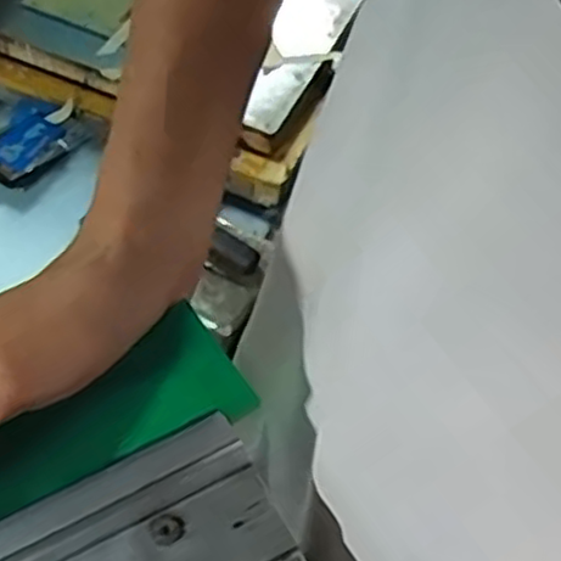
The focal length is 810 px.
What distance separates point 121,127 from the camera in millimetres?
325

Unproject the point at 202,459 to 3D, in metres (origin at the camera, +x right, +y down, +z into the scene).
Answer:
(-0.027, 0.062, 0.278)

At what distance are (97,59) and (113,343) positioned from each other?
774 mm

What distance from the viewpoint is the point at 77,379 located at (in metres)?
0.273

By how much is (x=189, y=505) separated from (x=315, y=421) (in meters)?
0.058

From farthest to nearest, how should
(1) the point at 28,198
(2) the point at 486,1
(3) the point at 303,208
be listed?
(1) the point at 28,198, (3) the point at 303,208, (2) the point at 486,1

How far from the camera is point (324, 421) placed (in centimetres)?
29.6

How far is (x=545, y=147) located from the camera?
0.669 ft

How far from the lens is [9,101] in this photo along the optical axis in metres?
1.008

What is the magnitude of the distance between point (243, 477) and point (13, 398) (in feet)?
0.272

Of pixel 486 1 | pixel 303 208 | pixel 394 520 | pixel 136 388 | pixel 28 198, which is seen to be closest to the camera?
pixel 486 1

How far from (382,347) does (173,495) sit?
0.284ft

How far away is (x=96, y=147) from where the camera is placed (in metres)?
0.997

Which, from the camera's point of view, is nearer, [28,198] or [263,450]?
[263,450]

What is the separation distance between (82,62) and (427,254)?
83.2 centimetres

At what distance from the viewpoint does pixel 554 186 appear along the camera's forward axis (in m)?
0.203

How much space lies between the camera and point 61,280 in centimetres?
27.8

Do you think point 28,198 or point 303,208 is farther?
point 28,198

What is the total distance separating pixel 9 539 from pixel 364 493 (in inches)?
4.73

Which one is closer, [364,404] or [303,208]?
[364,404]

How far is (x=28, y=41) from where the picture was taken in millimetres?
988

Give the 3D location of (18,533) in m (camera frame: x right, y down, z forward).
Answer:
(-0.088, 0.086, 0.262)

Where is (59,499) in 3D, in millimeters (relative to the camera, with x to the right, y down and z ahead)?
(-76, 76, 268)
